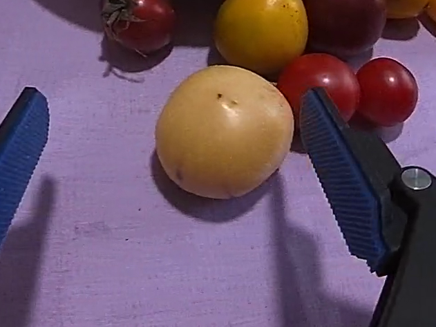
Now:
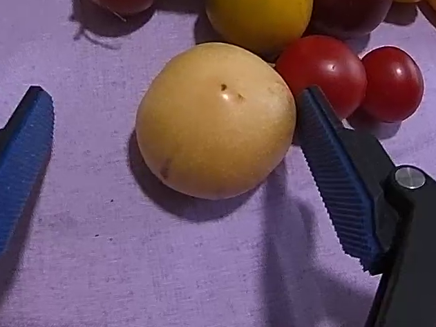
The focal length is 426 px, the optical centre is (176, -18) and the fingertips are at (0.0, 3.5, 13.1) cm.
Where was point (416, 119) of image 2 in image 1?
[419, 123]
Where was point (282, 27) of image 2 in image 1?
[278, 48]
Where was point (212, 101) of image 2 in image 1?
[212, 110]
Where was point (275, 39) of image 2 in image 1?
[273, 59]
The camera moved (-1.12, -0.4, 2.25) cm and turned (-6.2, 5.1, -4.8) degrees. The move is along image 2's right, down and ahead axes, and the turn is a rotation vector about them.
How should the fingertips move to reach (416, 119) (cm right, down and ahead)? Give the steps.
Match in image 1: (419, 123)
Lens distortion: significant, but it mostly cancels in the depth
Corrected for the turn = (419, 123) rotated by (6.2, -5.1, 4.8) degrees = (355, 85)
Parallax in x = 355 − 416 = -61 px
Pixels from centre = 355 − 176 = 179 px
Depth = (focal length × move right − pixels from centre × move ahead) / parallax = (426 × (-1.12) − 179 × 2.25) / (-61) = (-477.12 − 402.75) / (-61) = -879.87 / (-61) = 14.4 cm
Right of the camera ≈ 9.6 cm
Down from the camera ≈ 5.5 cm
Offset = (right, down, depth) − fingertips = (9.6, 5.5, 14.4) − (0.0, 3.5, 13.1) = (9.6, 2.0, 1.3) cm
Would the fingertips close on that exact spot? no
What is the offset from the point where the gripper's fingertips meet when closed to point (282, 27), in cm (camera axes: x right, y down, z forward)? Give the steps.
Match in image 1: (278, 48)
Lens distortion: small
Corrected for the turn = (278, 48) rotated by (6.2, -5.1, 4.8) degrees = (234, 7)
Parallax in x = 234 − 282 = -48 px
Pixels from centre = 234 − 176 = 58 px
Depth = (focal length × move right − pixels from centre × move ahead) / parallax = (426 × (-1.12) − 58 × 2.25) / (-48) = (-477.12 − 130.5) / (-48) = -607.62 / (-48) = 12.7 cm
Right of the camera = (x − centre x) × depth / focal length = (282 − 176) × 12.7 / 426 = 3.2 cm
Down from the camera = (y − centre y) × depth / focal length = (27 − (-18)) × 12.7 / 426 = 1.3 cm
Offset = (right, down, depth) − fingertips = (3.2, 1.3, 12.7) − (0.0, 3.5, 13.1) = (3.2, -2.2, -0.4) cm
Would the fingertips close on that exact spot? no
